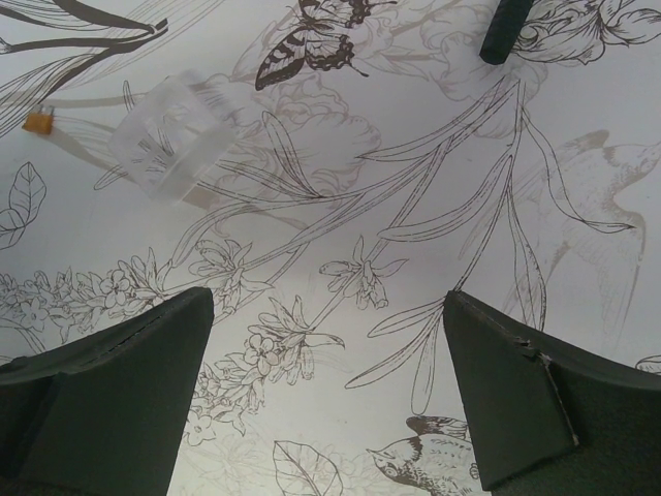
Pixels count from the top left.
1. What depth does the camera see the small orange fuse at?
Roughly 268 mm.
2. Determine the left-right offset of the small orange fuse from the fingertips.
From here, 191 mm left.
